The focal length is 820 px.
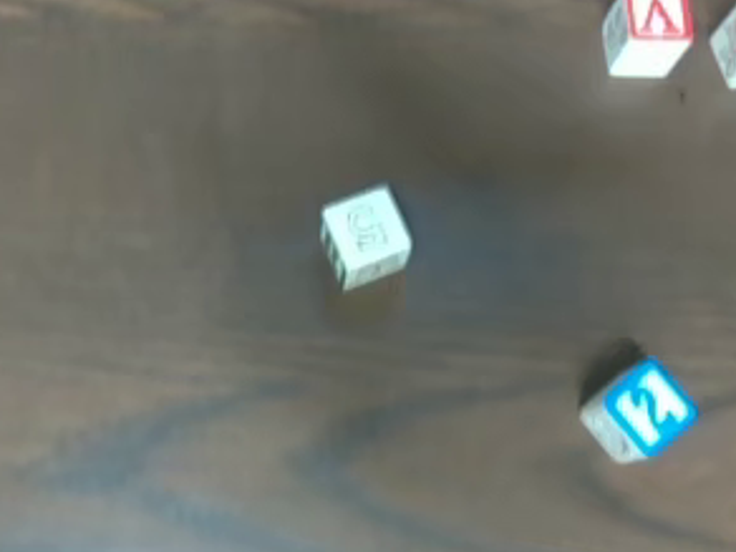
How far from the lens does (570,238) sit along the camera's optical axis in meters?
0.387

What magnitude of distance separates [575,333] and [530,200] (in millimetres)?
66

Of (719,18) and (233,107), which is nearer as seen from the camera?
(233,107)

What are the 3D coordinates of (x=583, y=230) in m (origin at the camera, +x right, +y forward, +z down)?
(0.100, 0.389, -0.020)

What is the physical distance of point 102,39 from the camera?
0.398 meters

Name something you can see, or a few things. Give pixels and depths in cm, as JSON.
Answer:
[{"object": "plain tan block", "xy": [366, 238], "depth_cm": 34.6}]

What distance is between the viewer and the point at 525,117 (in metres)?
0.404

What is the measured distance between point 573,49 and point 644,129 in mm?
53

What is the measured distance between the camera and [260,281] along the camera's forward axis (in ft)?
1.209

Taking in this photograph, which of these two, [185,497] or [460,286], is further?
[460,286]

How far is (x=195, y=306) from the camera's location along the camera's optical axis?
14.26 inches

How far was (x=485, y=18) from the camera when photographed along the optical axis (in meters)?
0.418

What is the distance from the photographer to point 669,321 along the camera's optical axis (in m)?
0.379

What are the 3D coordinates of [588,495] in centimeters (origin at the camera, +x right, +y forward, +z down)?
(9.5, 35.2, 9.5)

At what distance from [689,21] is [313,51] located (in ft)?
0.571

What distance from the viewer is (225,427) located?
0.347 metres

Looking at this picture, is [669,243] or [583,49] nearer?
[669,243]

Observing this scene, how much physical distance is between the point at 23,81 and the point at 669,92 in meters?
0.310
